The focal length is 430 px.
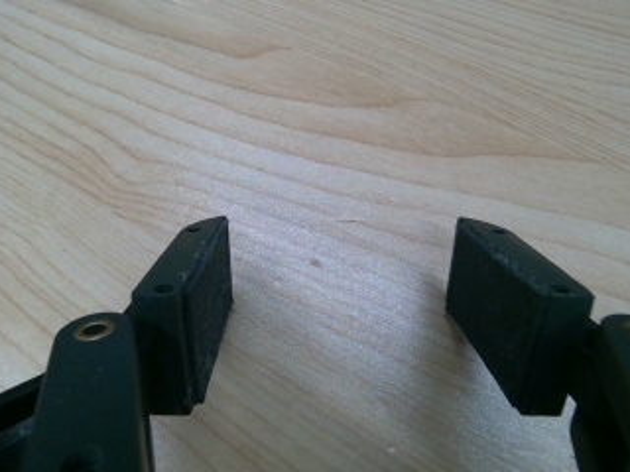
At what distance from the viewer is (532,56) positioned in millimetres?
160

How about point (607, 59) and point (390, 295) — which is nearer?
point (390, 295)

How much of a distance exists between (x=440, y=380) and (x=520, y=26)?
142mm

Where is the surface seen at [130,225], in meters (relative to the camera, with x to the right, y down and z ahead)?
(-0.054, -0.003, 0.124)

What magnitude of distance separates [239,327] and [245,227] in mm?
30

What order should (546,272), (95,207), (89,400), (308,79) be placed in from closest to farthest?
(89,400) < (546,272) < (95,207) < (308,79)

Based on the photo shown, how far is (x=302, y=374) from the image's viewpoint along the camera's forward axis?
0.105 meters

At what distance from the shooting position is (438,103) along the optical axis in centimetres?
14.8

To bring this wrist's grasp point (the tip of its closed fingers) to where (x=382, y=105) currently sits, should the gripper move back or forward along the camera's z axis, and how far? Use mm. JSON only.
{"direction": "forward", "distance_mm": 35}

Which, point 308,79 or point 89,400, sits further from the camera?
point 308,79

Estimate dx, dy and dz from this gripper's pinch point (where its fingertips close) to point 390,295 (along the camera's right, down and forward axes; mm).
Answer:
(14, 10, 3)

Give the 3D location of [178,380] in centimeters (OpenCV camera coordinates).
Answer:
(-2.2, 2.3, 6.8)

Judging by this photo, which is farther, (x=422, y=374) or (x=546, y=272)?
(x=422, y=374)

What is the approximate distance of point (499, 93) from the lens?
5.93 inches

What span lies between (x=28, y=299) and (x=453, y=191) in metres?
0.125

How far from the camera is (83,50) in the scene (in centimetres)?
15.9

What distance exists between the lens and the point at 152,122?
0.143 metres

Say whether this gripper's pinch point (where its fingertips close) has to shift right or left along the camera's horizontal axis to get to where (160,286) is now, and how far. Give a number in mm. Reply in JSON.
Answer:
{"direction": "left", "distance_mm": 31}

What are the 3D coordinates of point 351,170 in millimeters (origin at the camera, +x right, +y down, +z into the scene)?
(11, -21, 135)

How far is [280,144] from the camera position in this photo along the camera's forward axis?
0.456 ft

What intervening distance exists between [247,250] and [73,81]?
0.313 ft

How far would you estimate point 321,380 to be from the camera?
10.4 cm

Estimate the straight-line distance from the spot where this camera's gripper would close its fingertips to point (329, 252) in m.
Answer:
0.009

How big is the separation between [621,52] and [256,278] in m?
0.159

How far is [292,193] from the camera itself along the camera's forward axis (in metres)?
0.130

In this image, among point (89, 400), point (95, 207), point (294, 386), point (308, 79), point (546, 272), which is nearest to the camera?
point (89, 400)

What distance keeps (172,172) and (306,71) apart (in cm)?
6.1
